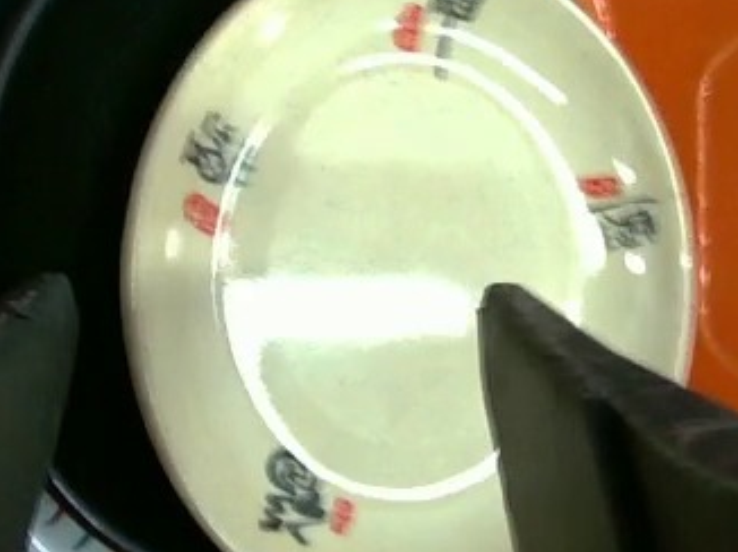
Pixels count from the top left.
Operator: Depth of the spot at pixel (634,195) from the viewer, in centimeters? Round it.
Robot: 23 centimeters.
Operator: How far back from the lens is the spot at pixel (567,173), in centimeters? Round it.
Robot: 23 centimeters.
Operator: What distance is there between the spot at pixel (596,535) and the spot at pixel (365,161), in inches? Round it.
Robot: 5 inches.
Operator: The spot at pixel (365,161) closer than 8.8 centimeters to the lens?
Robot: No.
